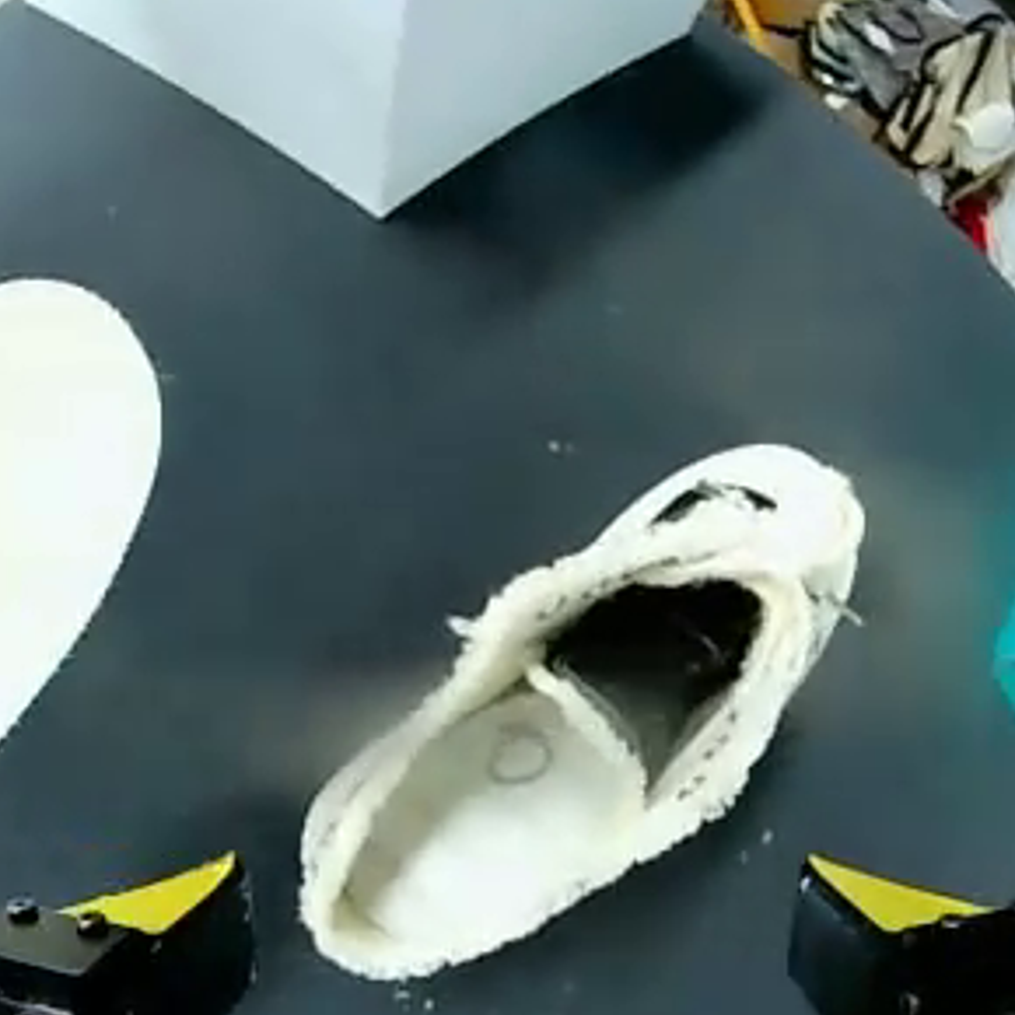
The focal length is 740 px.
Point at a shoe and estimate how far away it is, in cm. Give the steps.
Position in the image: (582, 715)
Edges: (501, 591), (670, 848)
Apparent size = √((670 − 501)² + (848 − 591)²) = 308 px
Actual size ≈ 8.5 cm
Depth = focal length × actual size / apparent size = 740 × 8.5 / 308 = 20.4 cm
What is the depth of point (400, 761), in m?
0.216
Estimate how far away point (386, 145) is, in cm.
26.1
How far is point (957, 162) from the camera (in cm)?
122.3
